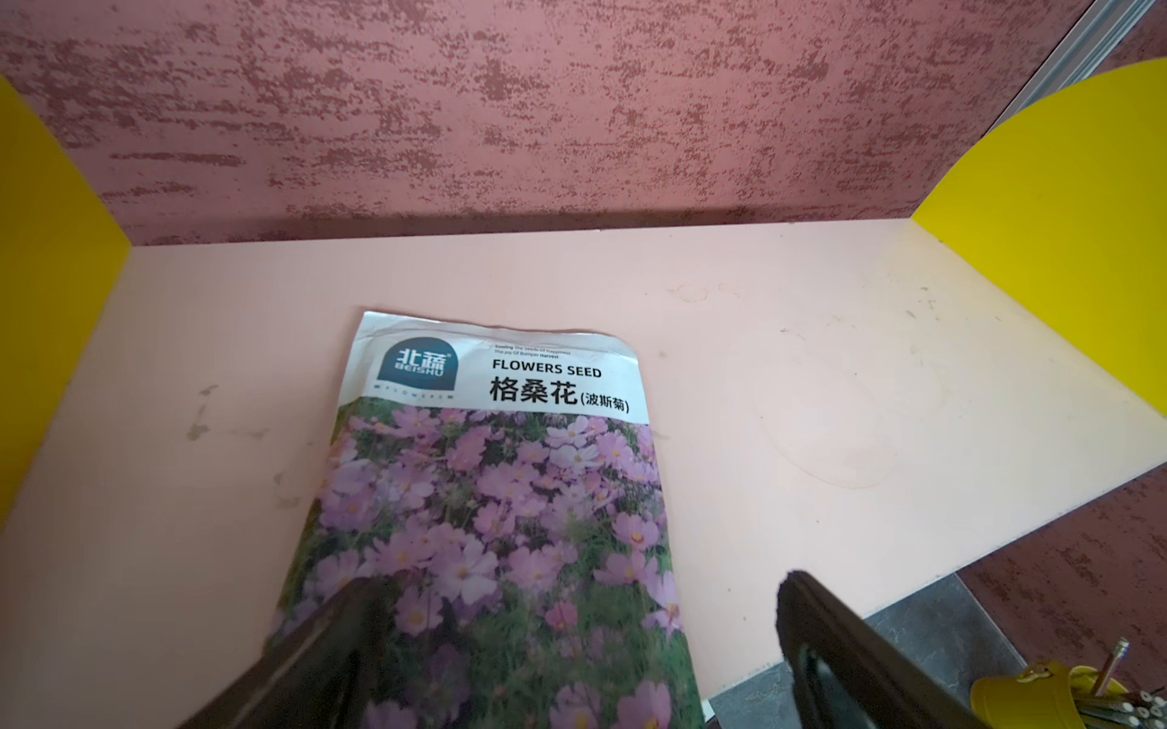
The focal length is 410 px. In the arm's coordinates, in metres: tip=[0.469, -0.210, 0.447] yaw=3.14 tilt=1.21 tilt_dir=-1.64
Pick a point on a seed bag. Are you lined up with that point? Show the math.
Seed bag: pixel (488, 494)
Spot straight below the gripper: (566, 615)
Gap right in the image ≈ -0.025 m
Gap up in the image ≈ 0.030 m
Image right, in the arm's axes = (cos(yaw), sin(yaw)) = (cos(3.14), sin(3.14)) = (-1.000, 0.002)
Image up, in the arm's axes = (-sin(yaw), cos(yaw)) = (-0.002, -1.000)
Move = gap right × image right + gap up × image up = -0.025 × (-1.000, 0.002) + 0.030 × (-0.002, -1.000) = (0.025, -0.030) m
Target = tip + move = (0.469, -0.210) + (0.025, -0.030) = (0.494, -0.240) m
Distance to move = √(0.025² + (-0.030)²) = 0.039 m
Lined up (within 0.02 m)? 0.039 ≥ 0.02, so no
